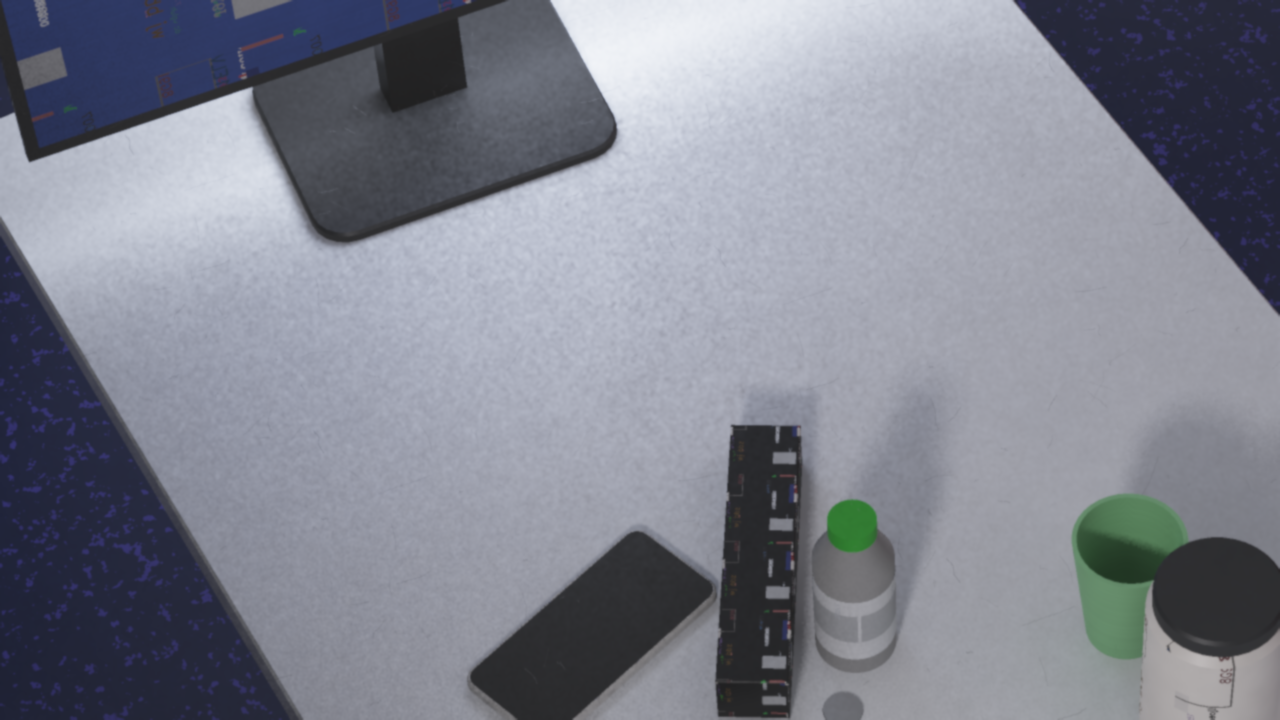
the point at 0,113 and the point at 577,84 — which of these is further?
the point at 0,113

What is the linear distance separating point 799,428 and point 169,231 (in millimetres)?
475

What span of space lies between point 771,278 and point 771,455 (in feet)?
0.591

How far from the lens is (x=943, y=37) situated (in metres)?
2.929

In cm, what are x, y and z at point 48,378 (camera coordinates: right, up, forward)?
(-52.3, -1.6, 375.2)

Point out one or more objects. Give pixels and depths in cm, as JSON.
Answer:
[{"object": "box", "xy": [759, 572], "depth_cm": 261.1}, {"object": "jar", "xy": [1212, 635], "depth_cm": 244.4}]

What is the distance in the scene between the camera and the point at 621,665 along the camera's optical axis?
2612mm

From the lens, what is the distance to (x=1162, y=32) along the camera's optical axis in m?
3.928

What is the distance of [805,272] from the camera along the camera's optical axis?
2.807 m

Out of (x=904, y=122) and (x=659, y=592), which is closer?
(x=659, y=592)

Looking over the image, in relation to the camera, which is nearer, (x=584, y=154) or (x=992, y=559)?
(x=992, y=559)

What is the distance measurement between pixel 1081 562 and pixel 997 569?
0.392ft

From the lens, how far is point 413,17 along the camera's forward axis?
2826mm

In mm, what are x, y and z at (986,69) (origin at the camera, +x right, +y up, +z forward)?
(238, 199, 2909)

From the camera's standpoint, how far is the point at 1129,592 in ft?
8.300

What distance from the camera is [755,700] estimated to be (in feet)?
8.454

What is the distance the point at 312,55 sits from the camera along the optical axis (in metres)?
2.815

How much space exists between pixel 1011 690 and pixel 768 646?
153 millimetres
